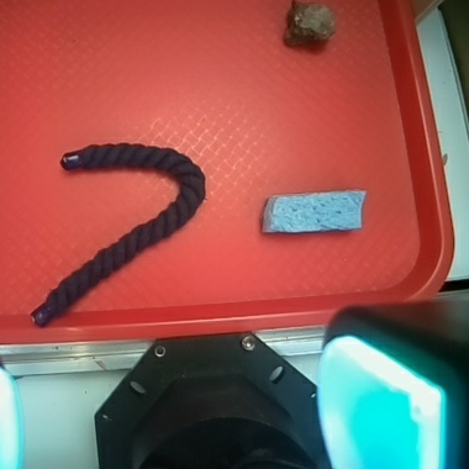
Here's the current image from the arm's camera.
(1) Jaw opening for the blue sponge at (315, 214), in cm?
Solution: Probably around 2.8 centimeters.
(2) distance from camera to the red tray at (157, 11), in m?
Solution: It's roughly 0.316 meters from the lens.
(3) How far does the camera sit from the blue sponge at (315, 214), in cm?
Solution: 28.4 centimeters, roughly.
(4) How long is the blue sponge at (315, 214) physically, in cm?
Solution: It's about 7.1 centimeters long.
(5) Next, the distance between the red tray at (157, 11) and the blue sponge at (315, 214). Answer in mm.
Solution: About 196 millimeters, straight-line.
